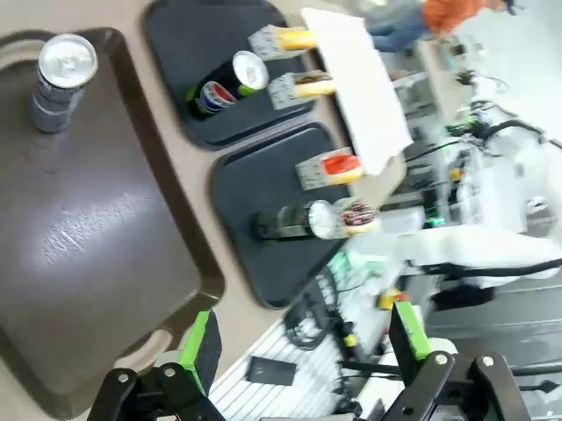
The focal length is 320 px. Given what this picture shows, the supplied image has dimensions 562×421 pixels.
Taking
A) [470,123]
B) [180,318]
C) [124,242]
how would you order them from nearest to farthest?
[124,242], [180,318], [470,123]

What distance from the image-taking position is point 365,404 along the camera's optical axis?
92.6cm

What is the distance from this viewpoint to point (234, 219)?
460 mm

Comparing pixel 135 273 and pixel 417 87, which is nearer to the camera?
pixel 135 273

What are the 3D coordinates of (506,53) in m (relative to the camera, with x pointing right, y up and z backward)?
(2.480, 1.958, -2.598)

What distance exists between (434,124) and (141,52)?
289.1 centimetres

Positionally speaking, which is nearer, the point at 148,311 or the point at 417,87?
the point at 148,311

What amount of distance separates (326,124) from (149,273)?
48.9 centimetres

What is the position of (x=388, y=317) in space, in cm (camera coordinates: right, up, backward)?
(41.2, -37.2, -121.2)

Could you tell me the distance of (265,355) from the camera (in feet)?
2.252

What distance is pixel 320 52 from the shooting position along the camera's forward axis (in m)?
0.625

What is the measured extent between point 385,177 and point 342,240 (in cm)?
31.1

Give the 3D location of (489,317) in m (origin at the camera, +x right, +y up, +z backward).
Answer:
(2.143, -0.960, -2.800)

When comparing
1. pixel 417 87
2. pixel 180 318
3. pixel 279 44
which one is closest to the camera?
pixel 180 318

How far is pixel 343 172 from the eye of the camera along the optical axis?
1.834ft

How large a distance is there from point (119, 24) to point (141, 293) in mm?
355

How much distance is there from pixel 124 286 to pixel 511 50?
13.337ft

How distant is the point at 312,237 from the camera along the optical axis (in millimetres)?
437

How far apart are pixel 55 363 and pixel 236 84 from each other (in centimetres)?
37.6

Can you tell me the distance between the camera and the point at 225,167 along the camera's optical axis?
1.483 ft

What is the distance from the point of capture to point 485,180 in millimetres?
2829

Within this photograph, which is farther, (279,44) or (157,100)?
(279,44)

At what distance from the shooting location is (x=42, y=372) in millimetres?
236
